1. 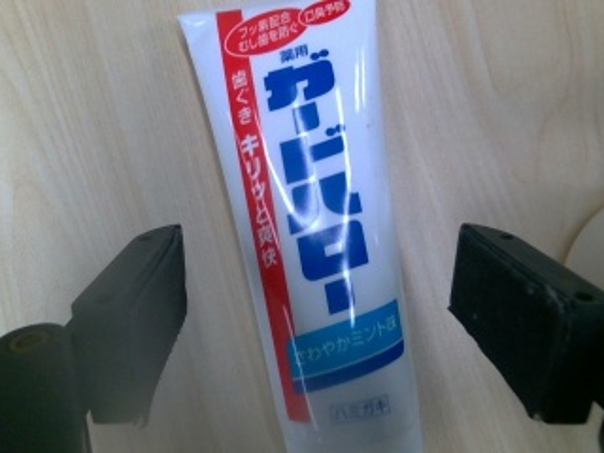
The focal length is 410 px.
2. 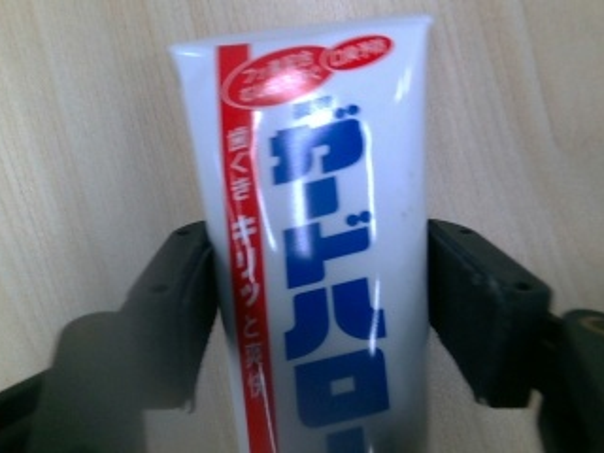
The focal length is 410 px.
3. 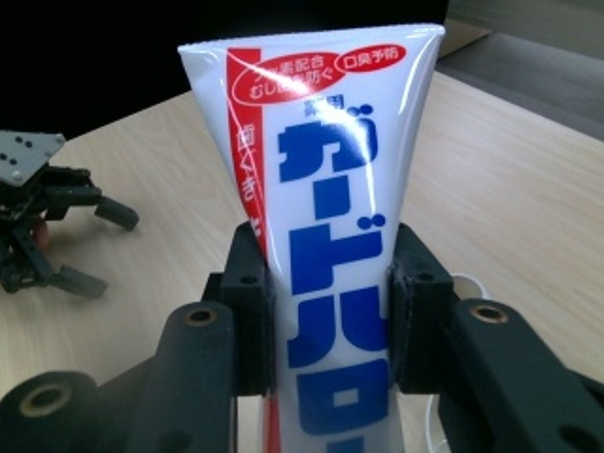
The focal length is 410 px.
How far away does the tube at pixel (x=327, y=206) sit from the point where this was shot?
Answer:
83 mm
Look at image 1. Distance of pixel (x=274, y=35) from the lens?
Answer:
114 mm
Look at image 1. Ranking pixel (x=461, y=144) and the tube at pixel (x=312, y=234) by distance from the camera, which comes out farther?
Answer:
Pixel (x=461, y=144)
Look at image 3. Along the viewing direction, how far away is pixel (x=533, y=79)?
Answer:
1417 mm
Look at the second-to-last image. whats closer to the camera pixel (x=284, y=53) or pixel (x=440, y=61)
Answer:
Pixel (x=284, y=53)
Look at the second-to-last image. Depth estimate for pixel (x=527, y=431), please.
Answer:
109 mm
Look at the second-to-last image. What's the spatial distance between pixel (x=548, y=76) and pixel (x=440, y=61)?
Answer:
28 mm
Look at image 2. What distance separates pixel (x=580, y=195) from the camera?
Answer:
112 mm
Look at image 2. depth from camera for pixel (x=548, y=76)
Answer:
110 mm
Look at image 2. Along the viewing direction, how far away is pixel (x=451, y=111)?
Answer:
111 mm
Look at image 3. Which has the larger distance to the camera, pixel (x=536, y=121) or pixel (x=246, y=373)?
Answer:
Pixel (x=536, y=121)
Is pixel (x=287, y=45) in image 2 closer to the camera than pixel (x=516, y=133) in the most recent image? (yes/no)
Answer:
Yes
